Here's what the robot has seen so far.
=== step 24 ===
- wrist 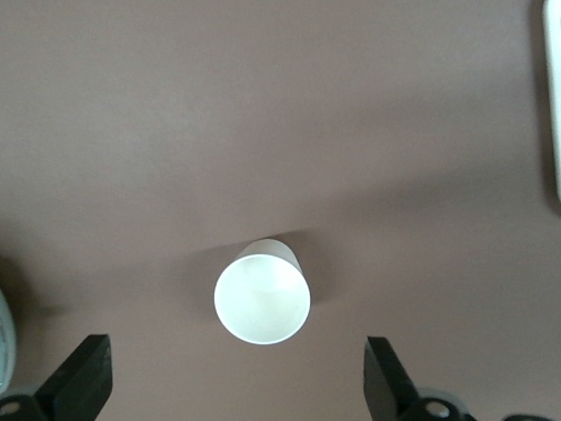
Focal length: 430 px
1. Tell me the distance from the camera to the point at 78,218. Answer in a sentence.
Relative to the camera, the point at 78,218 sits at a depth of 16.7 in.
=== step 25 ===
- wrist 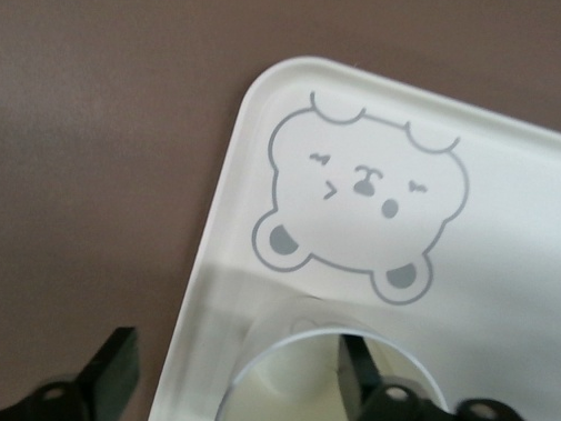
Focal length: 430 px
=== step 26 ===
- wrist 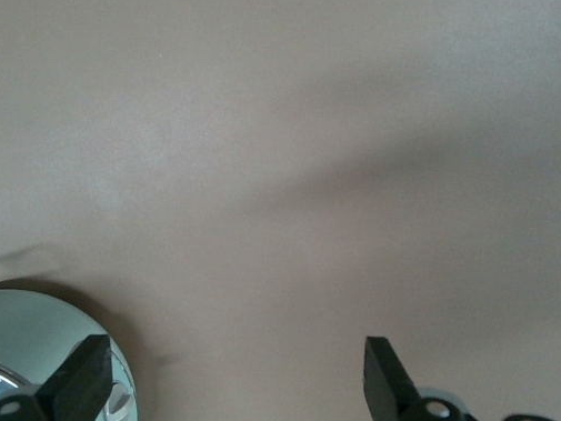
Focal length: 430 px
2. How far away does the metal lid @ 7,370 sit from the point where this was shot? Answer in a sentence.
The camera sees the metal lid @ 7,370 at a depth of 12.9 in.
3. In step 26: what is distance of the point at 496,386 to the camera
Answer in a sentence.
Looking through the camera, the point at 496,386 is about 19.1 in away.
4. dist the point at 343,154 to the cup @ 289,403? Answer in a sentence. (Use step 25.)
From the point at 343,154 to the cup @ 289,403 it is 4.9 in.
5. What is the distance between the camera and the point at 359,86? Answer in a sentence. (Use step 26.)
Measured from the camera, the point at 359,86 is 16.6 in away.
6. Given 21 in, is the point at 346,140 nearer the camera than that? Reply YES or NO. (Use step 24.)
YES
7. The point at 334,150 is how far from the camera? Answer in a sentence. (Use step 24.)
Seen from the camera, the point at 334,150 lies at a depth of 15.9 in.
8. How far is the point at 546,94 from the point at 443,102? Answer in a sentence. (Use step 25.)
The estimated distance from the point at 443,102 to the point at 546,94 is 2.2 in.
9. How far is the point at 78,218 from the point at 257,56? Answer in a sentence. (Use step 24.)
The actual distance between the point at 78,218 and the point at 257,56 is close to 9.4 in.
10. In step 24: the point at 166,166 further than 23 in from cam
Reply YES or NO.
NO
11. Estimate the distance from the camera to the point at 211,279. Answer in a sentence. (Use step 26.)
Along the camera's viewing axis, the point at 211,279 is 18.0 in out.
